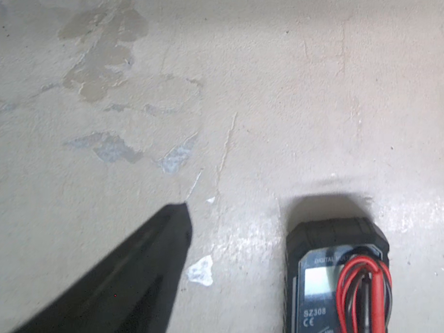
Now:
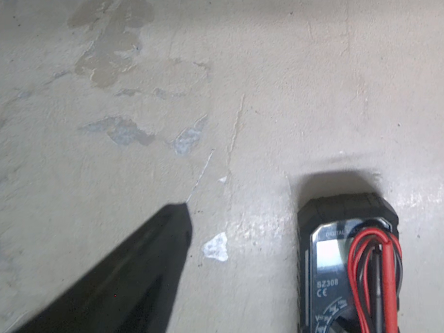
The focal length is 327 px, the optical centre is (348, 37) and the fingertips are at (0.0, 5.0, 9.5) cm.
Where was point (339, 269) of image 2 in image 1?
[327, 298]
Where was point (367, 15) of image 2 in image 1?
[363, 36]
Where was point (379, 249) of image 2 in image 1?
[368, 278]
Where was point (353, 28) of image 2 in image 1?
[349, 49]
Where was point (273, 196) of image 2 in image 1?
[262, 219]
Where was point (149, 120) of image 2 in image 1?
[137, 137]
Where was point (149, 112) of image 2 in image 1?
[137, 129]
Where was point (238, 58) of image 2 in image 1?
[232, 75]
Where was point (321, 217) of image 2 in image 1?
[310, 243]
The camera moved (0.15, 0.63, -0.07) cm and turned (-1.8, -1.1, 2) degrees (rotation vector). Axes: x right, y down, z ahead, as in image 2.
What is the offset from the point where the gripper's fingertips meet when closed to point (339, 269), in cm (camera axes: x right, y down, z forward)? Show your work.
Same point in image 1: (327, 298)
Lens distortion: small, but non-square pixels can throw off triangulation
Estimated depth ≈ 19.9 cm
Right of the camera ≈ -0.6 cm
Down from the camera ≈ 13.3 cm
From the fingertips = (right, down, depth) − fingertips = (-0.6, 13.3, 19.9) − (0.0, 5.0, 9.5) = (-0.6, 8.3, 10.4) cm
Would the fingertips close on that exact spot? no
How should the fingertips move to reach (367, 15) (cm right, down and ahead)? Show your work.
Same point in image 1: (363, 36)
Lens distortion: small, but non-square pixels can throw off triangulation
Estimated depth ≈ 23.5 cm
Right of the camera = (x − centre x) × depth ÷ focal length = (367 − 348) × 23.5 ÷ 327 = 1.4 cm
Down from the camera = (y − centre y) × depth ÷ focal length = (15 − 37) × 23.5 ÷ 327 = -1.6 cm
From the fingertips = (right, down, depth) − fingertips = (1.4, -1.6, 23.5) − (0.0, 5.0, 9.5) = (1.4, -6.6, 14.0) cm
Would the fingertips close on that exact spot? no
